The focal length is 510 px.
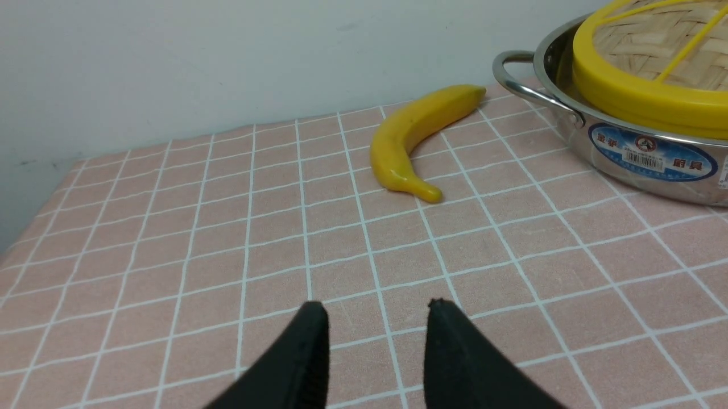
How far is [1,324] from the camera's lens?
0.361 m

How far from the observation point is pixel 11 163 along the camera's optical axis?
1.762 ft

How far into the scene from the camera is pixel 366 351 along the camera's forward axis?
11.84 inches

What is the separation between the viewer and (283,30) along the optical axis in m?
0.493

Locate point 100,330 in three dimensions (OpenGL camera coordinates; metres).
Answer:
(-0.176, -0.080, -0.343)

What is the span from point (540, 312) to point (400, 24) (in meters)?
0.322

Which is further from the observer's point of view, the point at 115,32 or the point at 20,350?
the point at 115,32

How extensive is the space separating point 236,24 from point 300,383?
1.526 ft

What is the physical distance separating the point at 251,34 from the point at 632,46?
1.078 feet

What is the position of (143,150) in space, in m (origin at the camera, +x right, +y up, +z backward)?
(-0.234, 0.064, -0.543)

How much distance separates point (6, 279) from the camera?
1.312 ft

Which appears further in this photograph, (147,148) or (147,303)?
(147,148)

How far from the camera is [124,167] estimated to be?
51.9cm

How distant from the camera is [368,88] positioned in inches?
21.43

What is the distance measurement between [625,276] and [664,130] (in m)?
0.102

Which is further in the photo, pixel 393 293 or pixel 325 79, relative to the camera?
pixel 325 79

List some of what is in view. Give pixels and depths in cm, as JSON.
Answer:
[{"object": "pot", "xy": [648, 159], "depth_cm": 33.6}]

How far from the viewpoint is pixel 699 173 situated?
32.1cm
